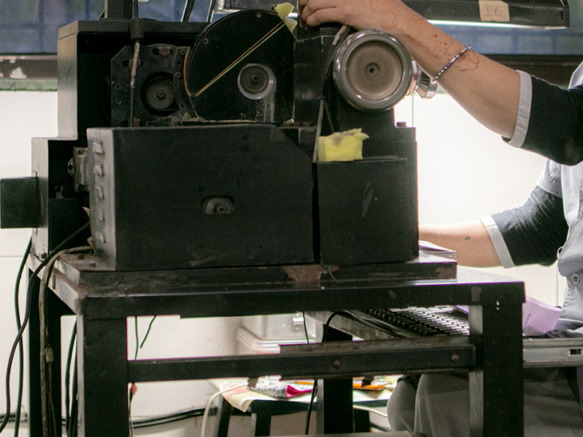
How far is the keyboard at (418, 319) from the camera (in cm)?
131.9
